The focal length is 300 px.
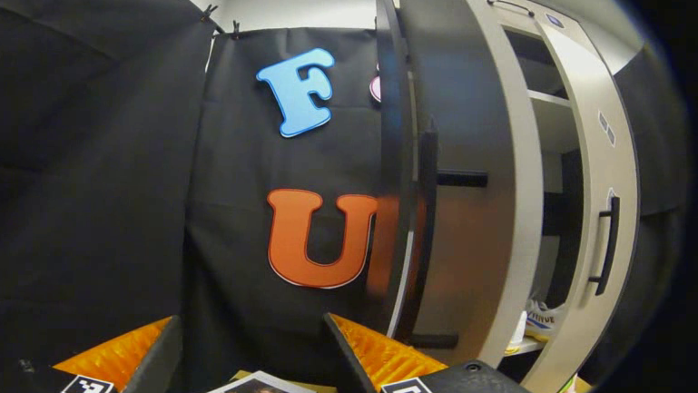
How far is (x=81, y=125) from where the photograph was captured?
15.95 inches

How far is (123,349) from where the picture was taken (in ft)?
0.253

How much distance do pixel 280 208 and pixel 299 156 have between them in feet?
0.633

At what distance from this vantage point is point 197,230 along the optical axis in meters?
0.772

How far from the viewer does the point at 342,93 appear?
933mm

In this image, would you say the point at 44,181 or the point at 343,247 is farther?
the point at 343,247

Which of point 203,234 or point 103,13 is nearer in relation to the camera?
point 103,13

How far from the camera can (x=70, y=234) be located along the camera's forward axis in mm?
388

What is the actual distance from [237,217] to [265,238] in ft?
0.362

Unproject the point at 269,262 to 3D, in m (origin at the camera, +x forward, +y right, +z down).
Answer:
(0.794, -0.223, 0.219)

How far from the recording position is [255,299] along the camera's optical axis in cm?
77.2

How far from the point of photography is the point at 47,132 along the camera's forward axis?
318mm

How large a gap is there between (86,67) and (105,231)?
0.451 metres

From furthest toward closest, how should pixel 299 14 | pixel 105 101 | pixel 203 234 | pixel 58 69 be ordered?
pixel 299 14 > pixel 203 234 > pixel 105 101 > pixel 58 69

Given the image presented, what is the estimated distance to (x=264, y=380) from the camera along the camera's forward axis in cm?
48.4

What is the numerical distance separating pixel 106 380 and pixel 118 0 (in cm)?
87.8

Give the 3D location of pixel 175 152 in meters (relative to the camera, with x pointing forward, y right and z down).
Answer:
(0.732, -0.501, -0.153)

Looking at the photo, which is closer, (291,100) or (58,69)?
(58,69)

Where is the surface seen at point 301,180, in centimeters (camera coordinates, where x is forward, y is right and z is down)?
(86.5, -14.1, -5.6)

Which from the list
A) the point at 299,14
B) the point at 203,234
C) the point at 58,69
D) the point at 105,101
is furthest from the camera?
the point at 299,14

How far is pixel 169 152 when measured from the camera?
703mm

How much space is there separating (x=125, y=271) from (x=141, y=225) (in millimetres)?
147

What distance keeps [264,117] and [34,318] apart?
928 mm
